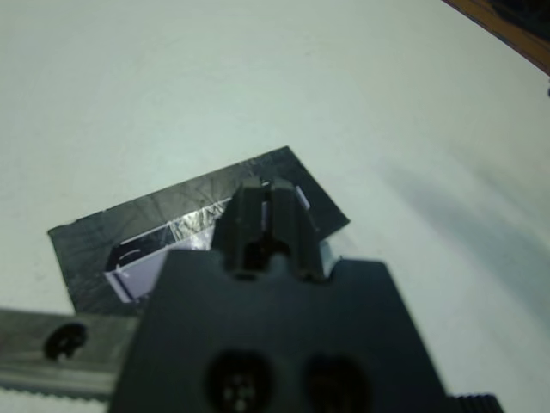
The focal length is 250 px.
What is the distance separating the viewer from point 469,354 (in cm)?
12.7

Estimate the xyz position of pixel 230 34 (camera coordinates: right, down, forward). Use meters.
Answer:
(-0.028, -0.169, 0.248)

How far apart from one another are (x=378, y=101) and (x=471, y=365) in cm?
20.5

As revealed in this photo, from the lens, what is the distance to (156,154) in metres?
0.157

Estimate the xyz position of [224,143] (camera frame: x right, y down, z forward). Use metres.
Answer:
(-0.024, -0.044, 0.172)

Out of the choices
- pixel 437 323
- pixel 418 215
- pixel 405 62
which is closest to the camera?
pixel 437 323

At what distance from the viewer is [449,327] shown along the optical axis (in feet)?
0.434

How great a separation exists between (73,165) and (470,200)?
0.871 ft

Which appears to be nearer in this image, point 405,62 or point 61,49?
point 61,49

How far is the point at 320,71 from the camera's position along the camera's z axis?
23.8cm

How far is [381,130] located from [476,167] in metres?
0.085

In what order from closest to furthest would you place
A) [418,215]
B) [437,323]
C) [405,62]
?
[437,323]
[418,215]
[405,62]

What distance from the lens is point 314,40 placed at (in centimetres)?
26.9

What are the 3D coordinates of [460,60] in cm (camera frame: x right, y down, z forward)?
(26.2, -19.2, 32.5)

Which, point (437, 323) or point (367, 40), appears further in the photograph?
point (367, 40)

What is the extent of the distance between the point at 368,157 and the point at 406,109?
0.288 ft

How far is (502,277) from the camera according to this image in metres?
0.156

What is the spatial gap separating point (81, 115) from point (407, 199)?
22.3 centimetres

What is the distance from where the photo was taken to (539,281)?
0.161 m

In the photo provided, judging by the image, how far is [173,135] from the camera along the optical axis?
0.167 metres

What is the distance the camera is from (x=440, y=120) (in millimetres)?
234

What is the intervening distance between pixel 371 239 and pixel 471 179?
119 millimetres

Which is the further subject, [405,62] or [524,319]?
[405,62]
